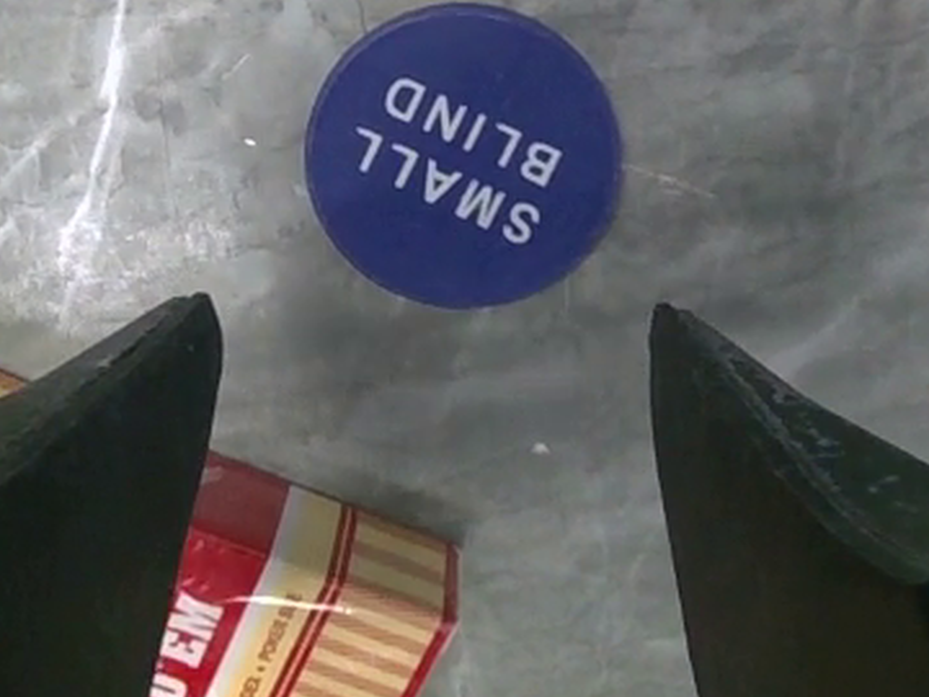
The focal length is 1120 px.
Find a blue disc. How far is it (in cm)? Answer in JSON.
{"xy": [465, 135], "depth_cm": 16.8}
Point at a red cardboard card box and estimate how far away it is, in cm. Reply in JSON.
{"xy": [313, 595], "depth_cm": 17.5}
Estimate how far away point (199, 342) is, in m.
0.140
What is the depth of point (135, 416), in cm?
11.4
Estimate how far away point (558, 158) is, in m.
0.170
